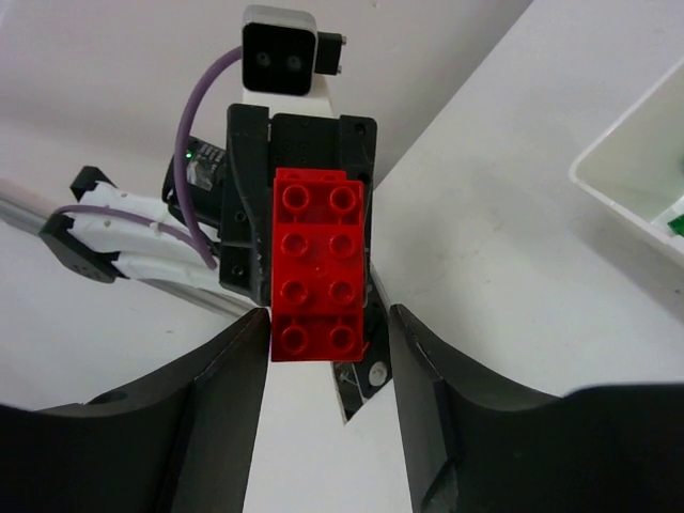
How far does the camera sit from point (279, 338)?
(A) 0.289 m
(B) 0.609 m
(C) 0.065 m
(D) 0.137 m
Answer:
(D) 0.137 m
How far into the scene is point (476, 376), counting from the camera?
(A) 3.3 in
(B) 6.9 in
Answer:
(A) 3.3 in
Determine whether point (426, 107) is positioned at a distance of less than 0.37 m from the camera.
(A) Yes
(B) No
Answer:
(B) No
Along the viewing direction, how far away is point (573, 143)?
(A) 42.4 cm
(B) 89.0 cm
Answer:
(A) 42.4 cm
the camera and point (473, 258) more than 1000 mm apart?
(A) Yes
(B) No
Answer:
(B) No
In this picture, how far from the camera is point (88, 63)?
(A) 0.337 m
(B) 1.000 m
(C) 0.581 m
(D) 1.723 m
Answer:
(C) 0.581 m
